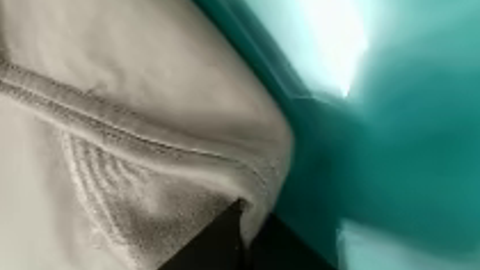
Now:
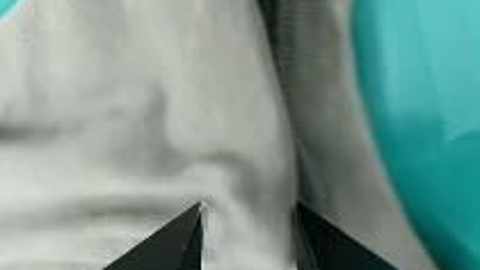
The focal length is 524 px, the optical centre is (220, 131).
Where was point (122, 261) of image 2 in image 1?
on the gripper
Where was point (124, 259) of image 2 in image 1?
on the gripper
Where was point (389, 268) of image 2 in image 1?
on the gripper
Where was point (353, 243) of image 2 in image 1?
on the gripper
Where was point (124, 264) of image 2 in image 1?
on the gripper
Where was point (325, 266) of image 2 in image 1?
on the gripper
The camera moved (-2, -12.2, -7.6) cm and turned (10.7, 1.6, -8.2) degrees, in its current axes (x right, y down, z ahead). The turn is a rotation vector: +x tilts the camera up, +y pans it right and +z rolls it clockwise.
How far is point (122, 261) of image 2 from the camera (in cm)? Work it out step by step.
In image 1: it moves with the camera, so can't triangulate
Depth by eye ≈ 14.4 cm
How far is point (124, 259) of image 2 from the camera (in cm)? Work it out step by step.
In image 1: it moves with the camera, so can't triangulate
Depth by eye ≈ 14.6 cm
